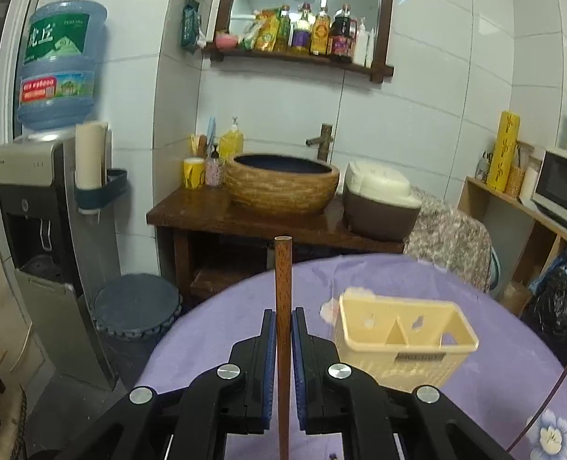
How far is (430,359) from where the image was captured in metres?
0.214

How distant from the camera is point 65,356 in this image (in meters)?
0.763

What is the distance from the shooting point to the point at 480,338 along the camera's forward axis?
0.419 m

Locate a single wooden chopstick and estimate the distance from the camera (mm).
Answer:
(283, 285), 111 mm

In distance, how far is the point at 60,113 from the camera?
1.764 ft

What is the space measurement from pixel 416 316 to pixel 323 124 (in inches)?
36.25

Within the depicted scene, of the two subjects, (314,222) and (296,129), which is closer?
(314,222)

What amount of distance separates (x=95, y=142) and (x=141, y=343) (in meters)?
0.554

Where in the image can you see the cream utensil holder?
(403,341)

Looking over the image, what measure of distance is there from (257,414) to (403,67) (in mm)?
1303

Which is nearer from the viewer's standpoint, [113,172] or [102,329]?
[102,329]

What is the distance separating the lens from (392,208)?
0.727 meters

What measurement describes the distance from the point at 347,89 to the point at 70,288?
4.005 feet

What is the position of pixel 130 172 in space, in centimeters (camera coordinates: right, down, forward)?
(-48.5, -18.8, 79.6)

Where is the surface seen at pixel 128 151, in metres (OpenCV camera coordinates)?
(-0.481, -0.251, 0.768)

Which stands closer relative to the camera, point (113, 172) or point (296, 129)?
point (113, 172)

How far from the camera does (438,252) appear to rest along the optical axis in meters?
0.786

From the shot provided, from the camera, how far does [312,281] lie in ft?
1.780

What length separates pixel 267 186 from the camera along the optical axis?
78.6cm
